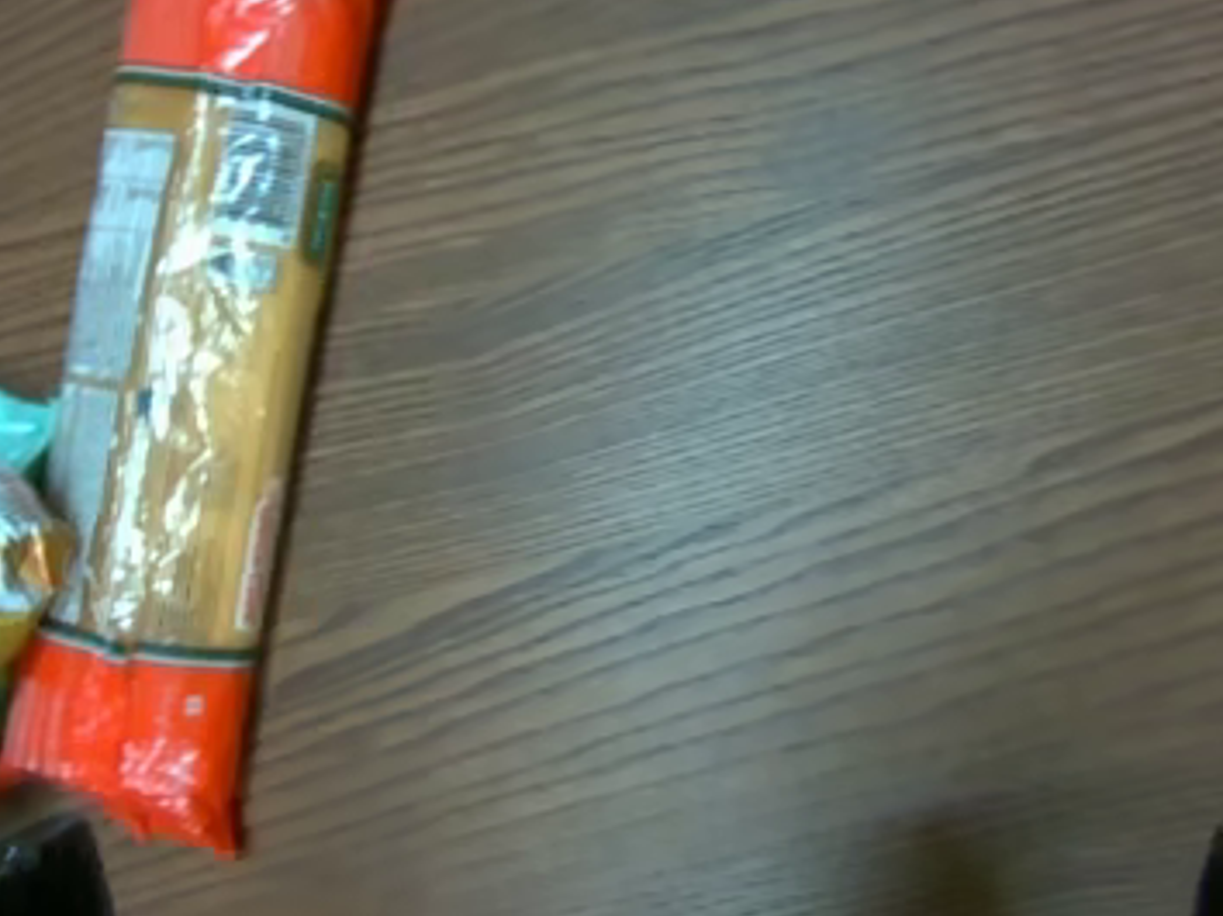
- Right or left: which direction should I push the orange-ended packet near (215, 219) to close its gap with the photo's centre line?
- right
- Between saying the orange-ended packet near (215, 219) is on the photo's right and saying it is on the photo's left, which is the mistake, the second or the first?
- the first
